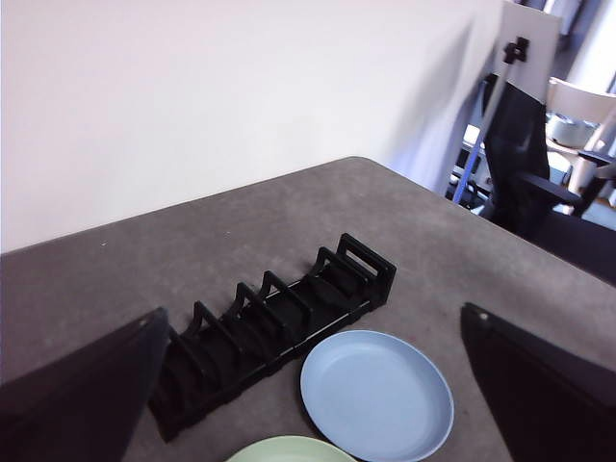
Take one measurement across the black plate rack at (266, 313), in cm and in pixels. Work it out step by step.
Actual size ≈ 12.6 cm
Edge pixels: (237, 287), (285, 362)
Size in the image = √((285 − 237)² + (362 − 287)²) = 89 px
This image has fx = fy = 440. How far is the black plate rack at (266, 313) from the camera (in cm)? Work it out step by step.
Depth = focal length × actual size / size in the image = 440 × 12.6 / 89 = 62.3 cm
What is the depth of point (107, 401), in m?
0.08
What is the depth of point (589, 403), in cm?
6.4
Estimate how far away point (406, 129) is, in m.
1.36
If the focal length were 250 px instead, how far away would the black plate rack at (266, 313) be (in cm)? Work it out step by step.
Depth = focal length × actual size / size in the image = 250 × 12.6 / 89 = 35.4 cm
